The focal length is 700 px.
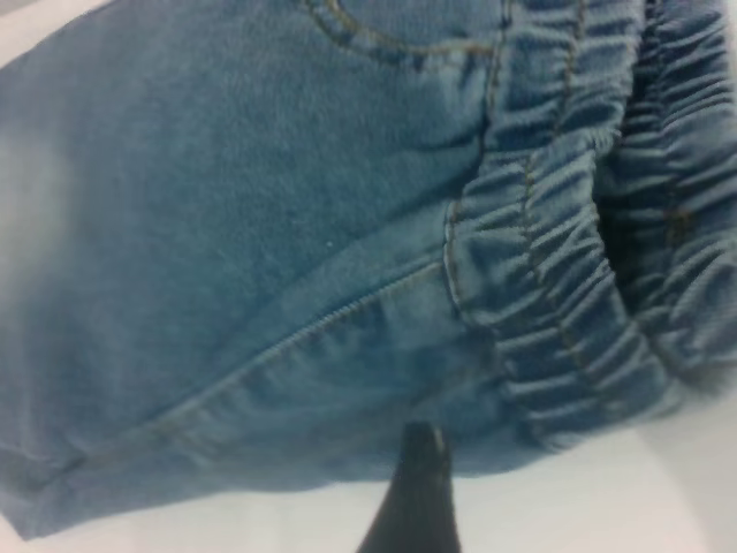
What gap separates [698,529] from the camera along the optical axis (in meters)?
0.216

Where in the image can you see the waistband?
(553, 289)

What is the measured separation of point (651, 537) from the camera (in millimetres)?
223

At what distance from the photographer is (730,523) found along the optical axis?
210mm
